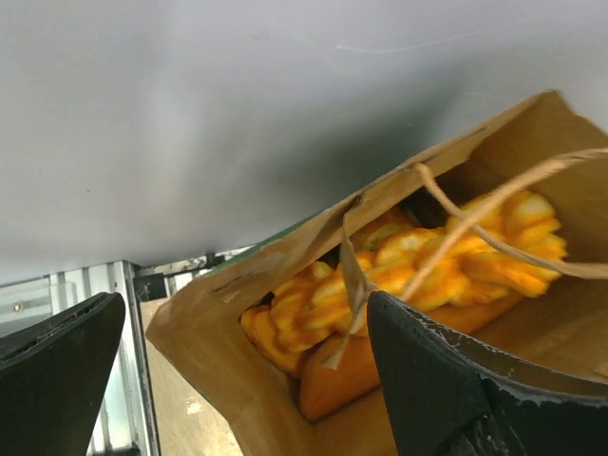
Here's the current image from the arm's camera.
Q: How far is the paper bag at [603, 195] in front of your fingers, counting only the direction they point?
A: That'd be 2.4 in.
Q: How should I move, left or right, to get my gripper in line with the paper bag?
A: Going by the photo, right.
